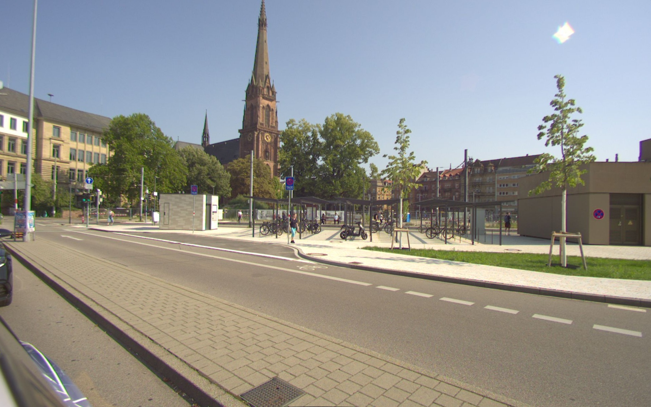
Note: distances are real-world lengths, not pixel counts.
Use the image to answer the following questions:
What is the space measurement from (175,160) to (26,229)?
61210 mm

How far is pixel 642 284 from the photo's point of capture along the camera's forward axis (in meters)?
7.65

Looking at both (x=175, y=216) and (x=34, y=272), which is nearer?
(x=34, y=272)

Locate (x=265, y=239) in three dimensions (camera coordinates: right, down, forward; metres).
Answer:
(-3.39, 2.22, 20.84)

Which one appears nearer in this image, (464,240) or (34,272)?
(34,272)

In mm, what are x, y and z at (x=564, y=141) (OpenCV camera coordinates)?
(7774, -1870, 10801)

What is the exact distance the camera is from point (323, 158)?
7474 centimetres

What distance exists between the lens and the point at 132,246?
14.9 meters

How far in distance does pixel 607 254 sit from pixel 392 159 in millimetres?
10788

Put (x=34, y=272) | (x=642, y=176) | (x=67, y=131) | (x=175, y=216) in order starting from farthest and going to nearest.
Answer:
1. (x=67, y=131)
2. (x=175, y=216)
3. (x=642, y=176)
4. (x=34, y=272)

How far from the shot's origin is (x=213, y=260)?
1083 cm

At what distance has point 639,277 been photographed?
8.67 meters

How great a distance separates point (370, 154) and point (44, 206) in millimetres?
60621

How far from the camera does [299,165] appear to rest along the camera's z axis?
216ft

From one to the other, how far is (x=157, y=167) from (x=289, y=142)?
2908cm

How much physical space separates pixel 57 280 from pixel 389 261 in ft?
27.8

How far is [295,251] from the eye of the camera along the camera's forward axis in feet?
44.6

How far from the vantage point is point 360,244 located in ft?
63.2

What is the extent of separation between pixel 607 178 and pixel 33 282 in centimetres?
2482

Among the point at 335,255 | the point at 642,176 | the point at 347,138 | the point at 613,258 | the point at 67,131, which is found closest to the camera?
the point at 335,255

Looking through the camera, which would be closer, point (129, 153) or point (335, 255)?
point (335, 255)

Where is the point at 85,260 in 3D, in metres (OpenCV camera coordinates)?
(-6.33, 1.52, 9.11)

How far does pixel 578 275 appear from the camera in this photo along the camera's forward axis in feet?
29.2
